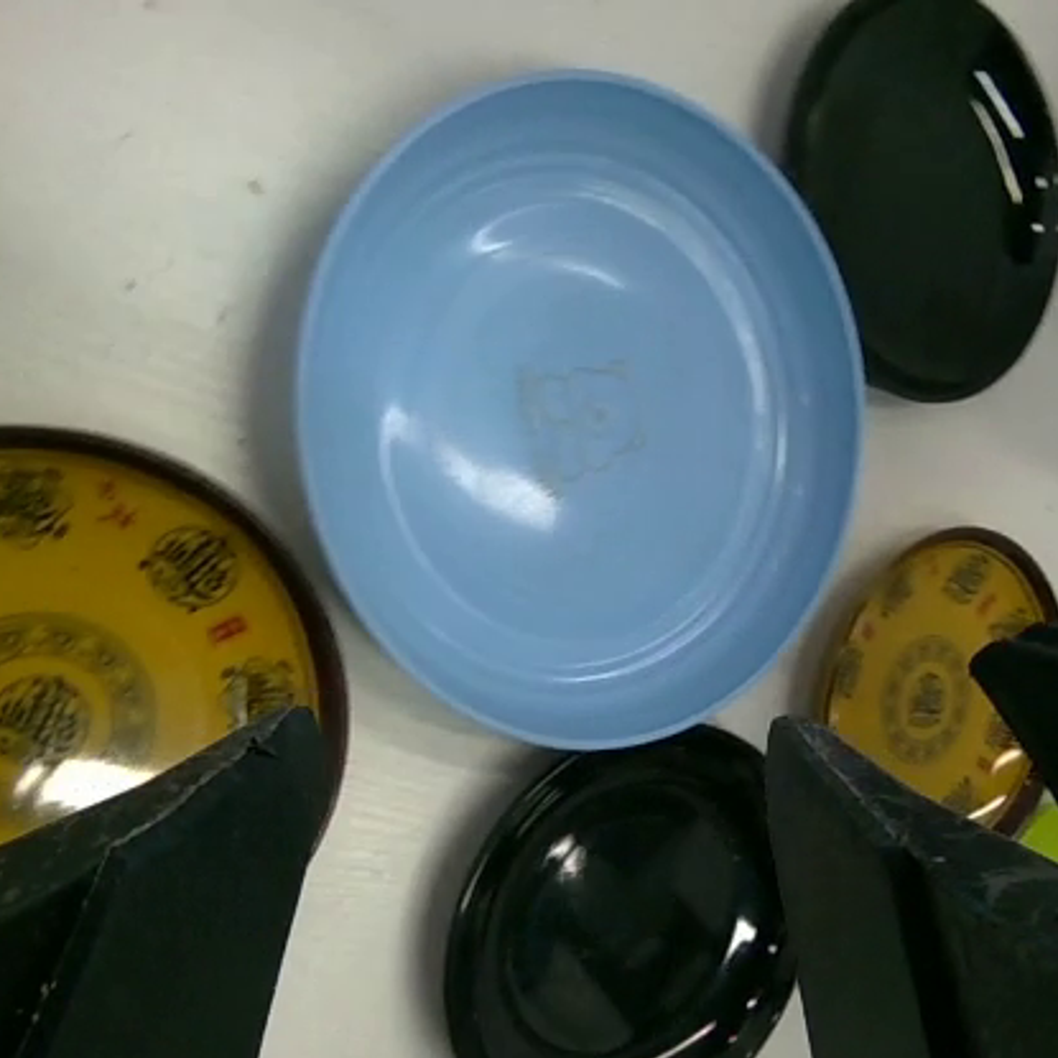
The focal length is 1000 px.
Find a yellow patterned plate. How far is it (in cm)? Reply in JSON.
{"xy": [29, 618], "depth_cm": 24.8}
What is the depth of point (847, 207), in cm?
36.4
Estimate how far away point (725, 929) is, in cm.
37.6
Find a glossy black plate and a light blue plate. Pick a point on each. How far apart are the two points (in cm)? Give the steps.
Glossy black plate: pixel (620, 962), depth ≈ 35.3 cm
Light blue plate: pixel (585, 388), depth ≈ 32.3 cm
Difference across the image ≈ 19.6 cm
Depth difference = 35.3 - 32.3 = 3.0 cm
Straight-line distance = √(difference across the image² + depth difference²) = √(19.6² + 3.0²) = 19.8 cm
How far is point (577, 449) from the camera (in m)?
0.32
